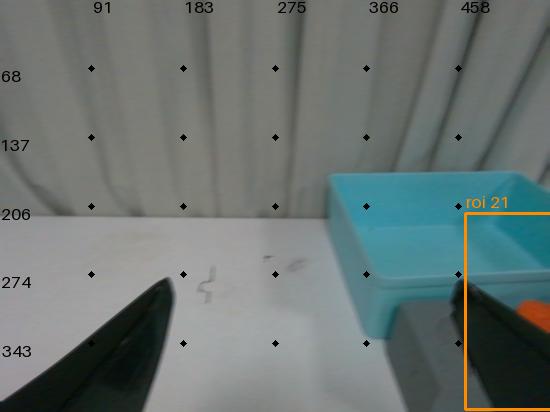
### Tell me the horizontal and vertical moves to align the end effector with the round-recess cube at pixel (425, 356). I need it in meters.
0.117 meters right; 0.177 meters down

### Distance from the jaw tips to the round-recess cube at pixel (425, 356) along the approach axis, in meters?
Around 0.107 meters

